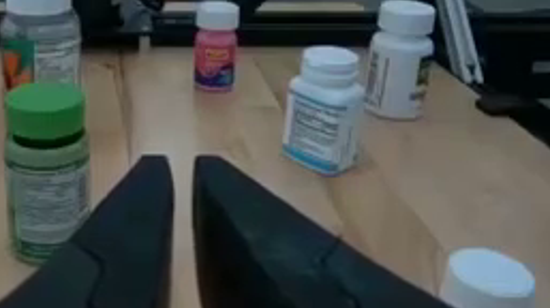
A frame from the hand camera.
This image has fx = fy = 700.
Can you measure the surface at [99, 244] to the surface at [82, 187]? In cm, please. Use a full sentence.
Answer:
From the surface at [99, 244] to the surface at [82, 187] it is 32.1 centimeters.
checking depth order, the surface at [253, 43] or the surface at [63, 217] nearer the camera? Use a full sentence.
Answer:
From the camera's viewpoint, the closer of the surface at [253, 43] and the surface at [63, 217] is the surface at [63, 217].
Estimate how far from the lens the surface at [521, 39] is. In cm, please. Use a full sentence.
Answer:
The surface at [521, 39] appears at a camera distance of 85.7 centimeters.
Estimate how far from the lens the surface at [99, 244] is. In cm, please. Use a full sentence.
Answer:
The surface at [99, 244] sits 7.4 centimeters from the camera.
depth from camera for the surface at [82, 187]
In cm, please. Use a full sentence.
Answer:
The distance from the camera to the surface at [82, 187] is 38.2 centimeters.
Which is further into the scene, the surface at [123, 281] or the surface at [242, 97]? Use a full sentence.
Answer:
From the camera's viewpoint, the farther of the surface at [123, 281] and the surface at [242, 97] is the surface at [242, 97].
I want to know how far the surface at [123, 281] is from the surface at [253, 43]. In cm, please. Use a full sentence.
Answer:
The surface at [253, 43] lies at a distance from the surface at [123, 281] of about 73.1 centimeters.
